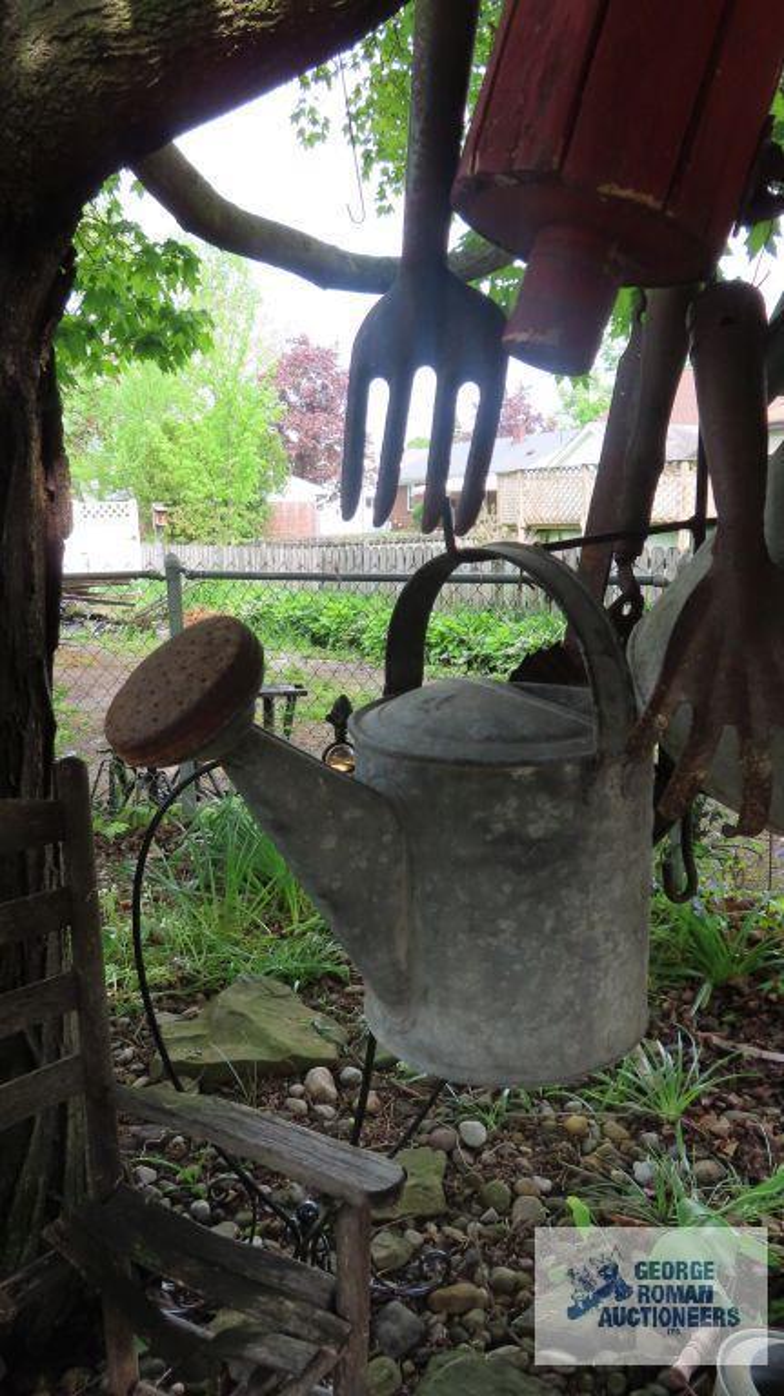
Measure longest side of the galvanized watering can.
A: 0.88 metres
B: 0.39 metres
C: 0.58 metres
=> B: 0.39 metres
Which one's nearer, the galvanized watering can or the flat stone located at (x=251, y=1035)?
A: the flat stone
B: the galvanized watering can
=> B: the galvanized watering can
